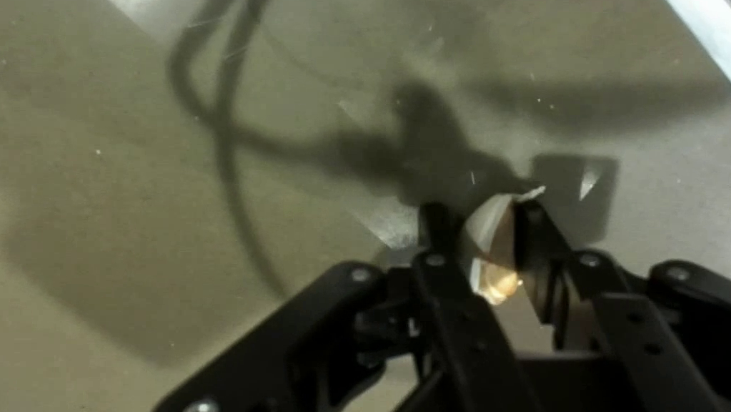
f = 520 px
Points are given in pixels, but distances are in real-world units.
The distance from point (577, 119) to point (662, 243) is 5.3 cm.
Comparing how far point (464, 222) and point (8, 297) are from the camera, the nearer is point (464, 222).
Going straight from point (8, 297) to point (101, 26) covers 11.4 cm.
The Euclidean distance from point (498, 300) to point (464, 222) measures 2.7 cm.
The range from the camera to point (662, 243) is 16.7 cm.
